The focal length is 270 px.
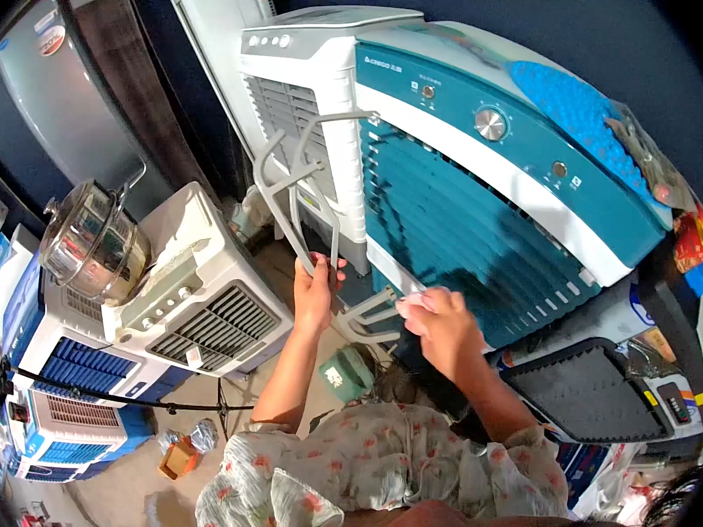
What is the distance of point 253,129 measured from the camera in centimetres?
102.2

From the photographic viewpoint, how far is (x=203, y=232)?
0.620m

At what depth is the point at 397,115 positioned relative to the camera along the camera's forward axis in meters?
0.432

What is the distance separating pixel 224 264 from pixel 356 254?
76.6cm

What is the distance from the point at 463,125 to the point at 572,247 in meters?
0.240

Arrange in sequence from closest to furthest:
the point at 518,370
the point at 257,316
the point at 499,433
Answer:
1. the point at 499,433
2. the point at 518,370
3. the point at 257,316

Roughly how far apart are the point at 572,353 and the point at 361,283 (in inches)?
44.33

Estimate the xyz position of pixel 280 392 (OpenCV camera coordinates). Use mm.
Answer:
(-102, 188, 352)

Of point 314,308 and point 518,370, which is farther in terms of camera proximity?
point 518,370

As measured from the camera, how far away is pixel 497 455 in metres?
0.197

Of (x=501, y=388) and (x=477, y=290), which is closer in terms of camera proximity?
(x=501, y=388)

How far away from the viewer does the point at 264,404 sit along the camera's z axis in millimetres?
350

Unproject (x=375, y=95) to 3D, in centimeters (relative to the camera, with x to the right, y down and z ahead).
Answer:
(4.7, -30.9, 42.8)

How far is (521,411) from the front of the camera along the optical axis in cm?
27.9

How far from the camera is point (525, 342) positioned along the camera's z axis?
1.919ft

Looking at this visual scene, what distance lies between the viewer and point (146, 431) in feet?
3.649

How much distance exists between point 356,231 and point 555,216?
2.590ft

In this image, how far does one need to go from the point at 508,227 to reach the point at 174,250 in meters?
0.765

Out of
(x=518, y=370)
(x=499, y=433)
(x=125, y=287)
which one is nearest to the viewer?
(x=499, y=433)

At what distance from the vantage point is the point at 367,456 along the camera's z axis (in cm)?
23.5

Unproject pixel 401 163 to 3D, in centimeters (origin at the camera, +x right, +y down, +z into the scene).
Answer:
(10.6, -21.1, 53.9)

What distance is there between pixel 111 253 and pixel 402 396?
1407mm
